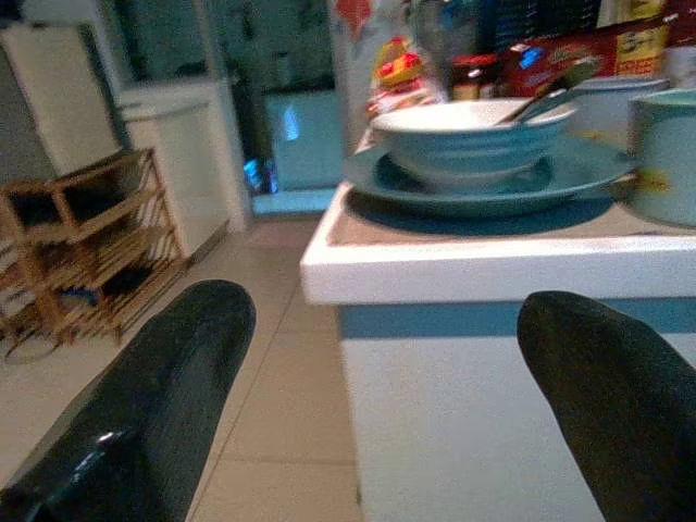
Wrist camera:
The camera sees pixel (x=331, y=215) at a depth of 36.2 cm.
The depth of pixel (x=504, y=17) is 67.7 cm.
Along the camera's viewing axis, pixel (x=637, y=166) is 30.7 cm out.
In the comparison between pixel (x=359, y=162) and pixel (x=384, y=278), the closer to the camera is pixel (x=384, y=278).
